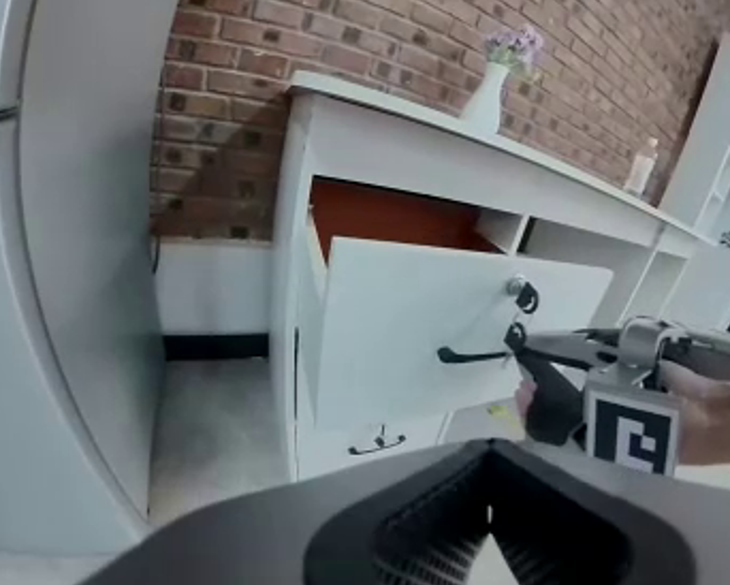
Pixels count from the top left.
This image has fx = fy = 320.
Give the 3D distance separating the spot at column 556, row 152 and the spot at column 312, row 169. Measure in centimeters. Digits only. -> 104.3
Measure the straight-line distance from the spot at column 242, row 413 to the spot at column 445, row 28. Measure in centimeters. Digits only. -> 112.2
How far would I have to move to get from the spot at column 711, row 410 to the spot at column 628, row 156 in a straight line (centimeters)? Digits only. -> 153.1
57 cm: is the spot at column 570, row 52 farther than that from the camera? Write 1 for yes and 0 for no. -> 1
From the camera, how far is the spot at column 445, row 28 (centimeters)? Digits only. -> 70.3
camera to the spot at column 242, row 413 distance pls
Measure in centimeters. Digits only. -> 84.0
What's the depth of the spot at column 312, row 169 in this frame (centimeters)? Digits only. -> 33.1
which one is more distant the spot at column 628, row 156 or the spot at column 711, row 410 -> spot at column 628, row 156
